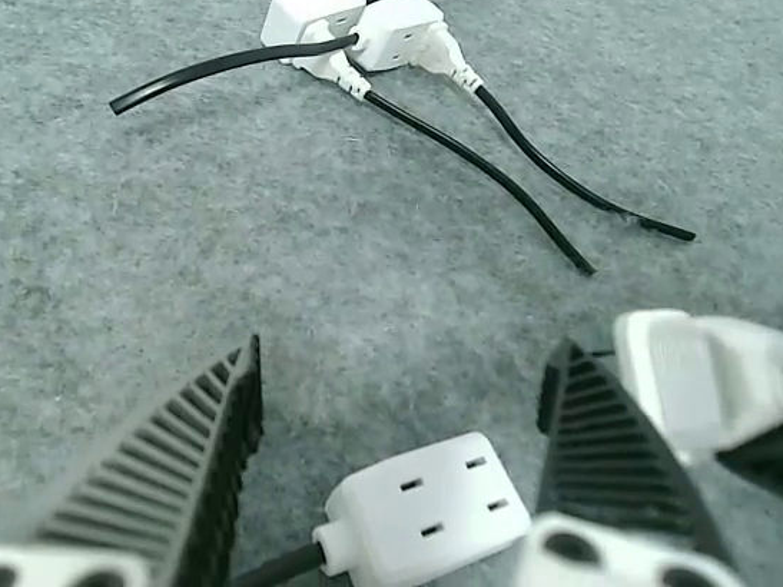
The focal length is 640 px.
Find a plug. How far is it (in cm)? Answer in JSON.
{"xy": [422, 514], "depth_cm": 16.8}
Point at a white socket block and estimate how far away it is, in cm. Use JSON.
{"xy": [334, 0], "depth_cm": 30.7}
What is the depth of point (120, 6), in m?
0.310
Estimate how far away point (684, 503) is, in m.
0.082
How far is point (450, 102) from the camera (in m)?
0.331
